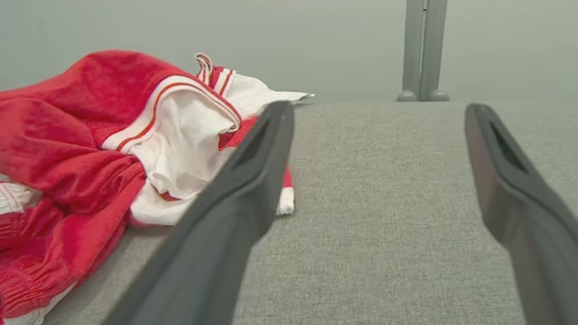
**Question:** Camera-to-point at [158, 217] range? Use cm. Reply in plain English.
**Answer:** The depth at the point at [158, 217] is 32.2 cm.

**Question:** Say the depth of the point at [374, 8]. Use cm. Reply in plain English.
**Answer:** The depth at the point at [374, 8] is 71.8 cm.

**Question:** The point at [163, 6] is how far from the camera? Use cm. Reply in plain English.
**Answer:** The point at [163, 6] appears at a camera distance of 76.4 cm.

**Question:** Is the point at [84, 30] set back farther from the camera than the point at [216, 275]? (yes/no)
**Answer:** yes

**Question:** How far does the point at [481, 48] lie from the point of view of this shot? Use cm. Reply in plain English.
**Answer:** The depth of the point at [481, 48] is 73.6 cm.

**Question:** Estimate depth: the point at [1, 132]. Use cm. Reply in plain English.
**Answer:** The point at [1, 132] is at a depth of 30.6 cm.

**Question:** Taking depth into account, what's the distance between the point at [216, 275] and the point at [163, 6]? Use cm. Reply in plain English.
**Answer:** The straight-line distance between the point at [216, 275] and the point at [163, 6] is 78.5 cm.

